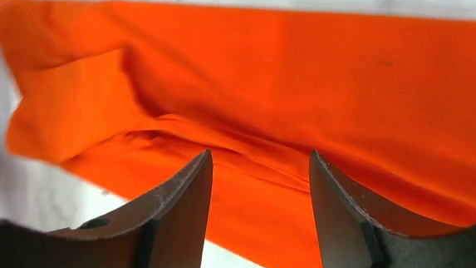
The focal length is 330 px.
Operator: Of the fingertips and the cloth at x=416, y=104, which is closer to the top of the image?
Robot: the cloth at x=416, y=104
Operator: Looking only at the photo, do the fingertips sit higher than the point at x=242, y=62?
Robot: no
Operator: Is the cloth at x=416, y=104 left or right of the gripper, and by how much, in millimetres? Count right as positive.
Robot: +96
